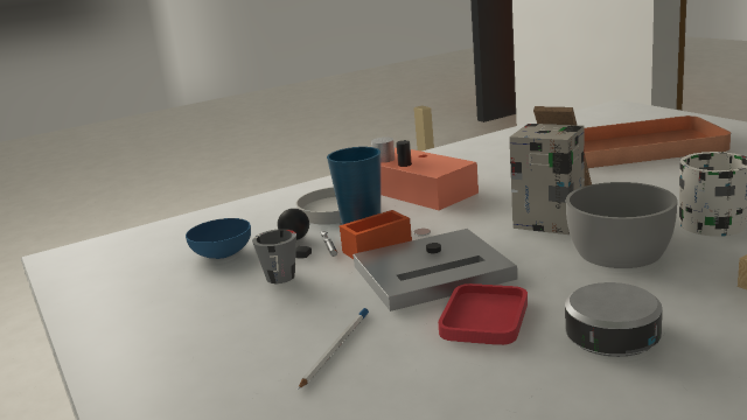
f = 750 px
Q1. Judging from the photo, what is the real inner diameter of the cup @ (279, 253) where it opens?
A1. 42 millimetres.

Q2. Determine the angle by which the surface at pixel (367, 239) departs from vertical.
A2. 0°.

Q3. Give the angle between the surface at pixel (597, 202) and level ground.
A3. 85°.

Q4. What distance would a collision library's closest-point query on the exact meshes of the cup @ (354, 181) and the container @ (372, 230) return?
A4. 8 millimetres.

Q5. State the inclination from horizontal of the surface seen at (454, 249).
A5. 0°.

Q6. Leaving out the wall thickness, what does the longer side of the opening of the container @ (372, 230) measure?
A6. 67 millimetres.

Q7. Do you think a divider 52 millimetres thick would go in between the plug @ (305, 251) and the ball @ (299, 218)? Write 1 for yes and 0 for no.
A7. 0

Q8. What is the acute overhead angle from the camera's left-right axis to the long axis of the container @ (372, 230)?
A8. 30°.

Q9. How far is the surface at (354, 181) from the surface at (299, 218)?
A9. 95 millimetres.

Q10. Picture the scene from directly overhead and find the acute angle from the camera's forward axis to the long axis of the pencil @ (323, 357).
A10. 26°.

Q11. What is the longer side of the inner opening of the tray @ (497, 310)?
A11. 90 millimetres.

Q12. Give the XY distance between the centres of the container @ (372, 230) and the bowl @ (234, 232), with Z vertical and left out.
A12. 205 millimetres.

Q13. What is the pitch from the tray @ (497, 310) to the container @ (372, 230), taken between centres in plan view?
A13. 228 millimetres.

